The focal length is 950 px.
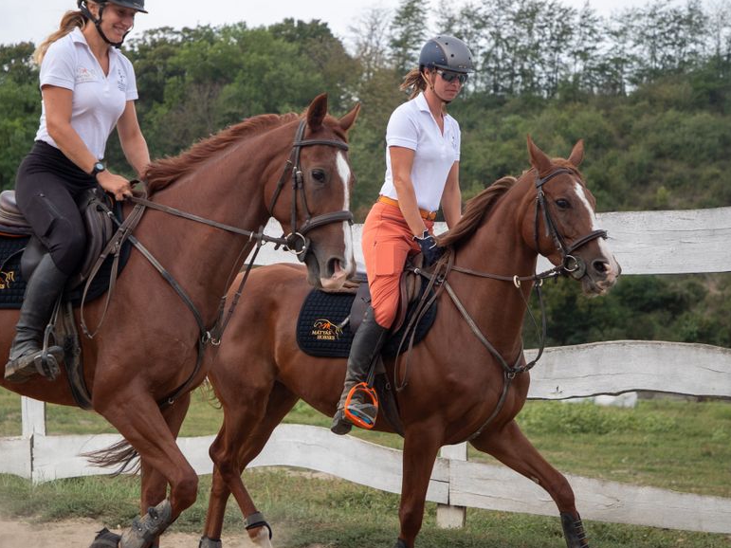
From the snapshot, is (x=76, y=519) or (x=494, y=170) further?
(x=494, y=170)

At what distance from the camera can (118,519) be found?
7267 mm

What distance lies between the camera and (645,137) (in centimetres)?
3130

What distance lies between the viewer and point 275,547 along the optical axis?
6.87 m

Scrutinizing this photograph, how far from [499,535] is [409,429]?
1636mm

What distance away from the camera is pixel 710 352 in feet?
19.5

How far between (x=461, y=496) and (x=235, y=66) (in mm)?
27092

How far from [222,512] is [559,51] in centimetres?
3204

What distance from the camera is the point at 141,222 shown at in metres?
5.17

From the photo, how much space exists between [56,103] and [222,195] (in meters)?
1.02

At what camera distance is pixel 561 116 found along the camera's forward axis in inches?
1233

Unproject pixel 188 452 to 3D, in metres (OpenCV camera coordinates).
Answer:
(-1.50, 1.51, 7.99)

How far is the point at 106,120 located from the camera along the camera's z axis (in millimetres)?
5336

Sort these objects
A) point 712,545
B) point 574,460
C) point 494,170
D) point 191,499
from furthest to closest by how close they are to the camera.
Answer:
point 494,170 > point 574,460 > point 712,545 > point 191,499

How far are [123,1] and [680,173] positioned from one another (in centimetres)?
2681

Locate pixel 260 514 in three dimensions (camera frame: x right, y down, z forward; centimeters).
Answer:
(-70, 159, 628)

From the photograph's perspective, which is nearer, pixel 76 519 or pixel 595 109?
pixel 76 519

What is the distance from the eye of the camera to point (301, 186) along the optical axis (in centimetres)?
475

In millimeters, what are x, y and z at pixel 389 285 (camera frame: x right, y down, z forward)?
(141, 71, 5730)

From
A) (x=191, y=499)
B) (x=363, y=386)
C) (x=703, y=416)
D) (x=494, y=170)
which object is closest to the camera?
(x=191, y=499)

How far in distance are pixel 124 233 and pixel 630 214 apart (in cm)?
330

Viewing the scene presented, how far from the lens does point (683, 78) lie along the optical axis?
114 feet

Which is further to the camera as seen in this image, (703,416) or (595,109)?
(595,109)
